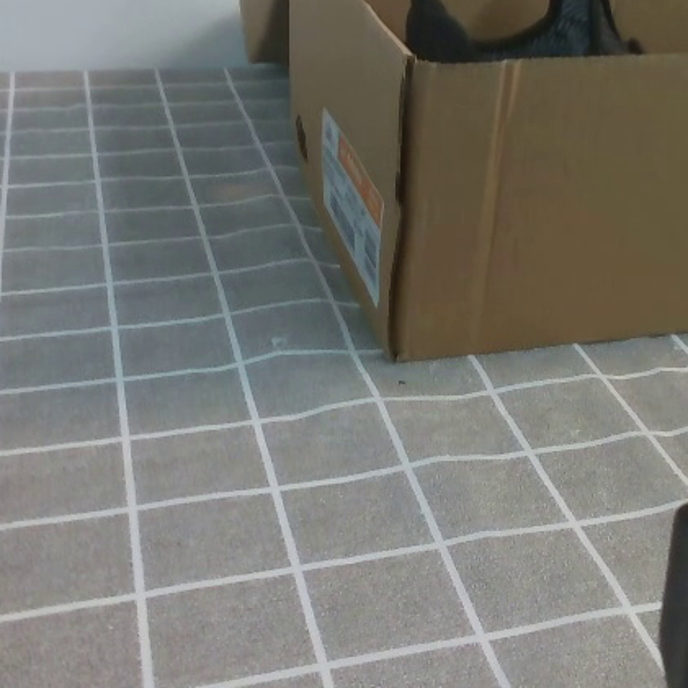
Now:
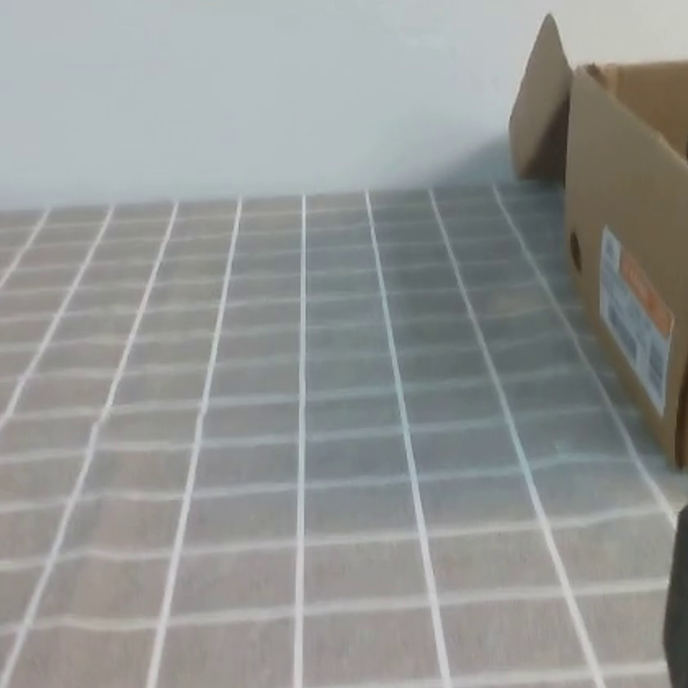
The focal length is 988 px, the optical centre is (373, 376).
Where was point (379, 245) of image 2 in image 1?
[96, 129]
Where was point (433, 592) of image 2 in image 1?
[133, 499]
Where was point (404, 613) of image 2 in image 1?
[99, 523]
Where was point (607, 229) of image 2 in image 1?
[326, 112]
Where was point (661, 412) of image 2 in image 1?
[375, 302]
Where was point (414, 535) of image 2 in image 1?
[116, 440]
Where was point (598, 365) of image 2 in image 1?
[323, 256]
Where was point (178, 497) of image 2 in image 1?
out of view
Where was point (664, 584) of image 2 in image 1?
[371, 473]
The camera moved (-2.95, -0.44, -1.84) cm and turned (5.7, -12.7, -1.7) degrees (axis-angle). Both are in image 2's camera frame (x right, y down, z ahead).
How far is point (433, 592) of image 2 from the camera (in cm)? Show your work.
Same point in image 1: (133, 499)
Lens distortion: small
With the camera's turn undone = (133, 499) rotated by (-5.7, 12.7, 1.7) degrees = (350, 592)
Disparity in x = 350 − 433 = -83 px
Pixels from centre = 350 − 373 = -23 px
Depth = (focal length × move right − pixels from centre × move ahead) / disparity = (988 × (-2.95) − (-23) × (-1.84)) / (-83) = (-2914.6 − 42.32) / (-83) = -2956.92 / (-83) = 35.6 cm
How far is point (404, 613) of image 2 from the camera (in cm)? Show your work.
Same point in image 1: (99, 523)
Lens distortion: small
With the camera's turn undone = (99, 523) rotated by (-5.7, 12.7, 1.7) degrees = (316, 614)
Disparity in x = 316 − 404 = -88 px
Pixels from centre = 316 − 373 = -57 px
Depth = (focal length × move right − pixels from centre × move ahead) / disparity = (988 × (-2.95) − (-57) × (-1.84)) / (-88) = (-2914.6 − 104.88) / (-88) = -3019.48 / (-88) = 34.3 cm
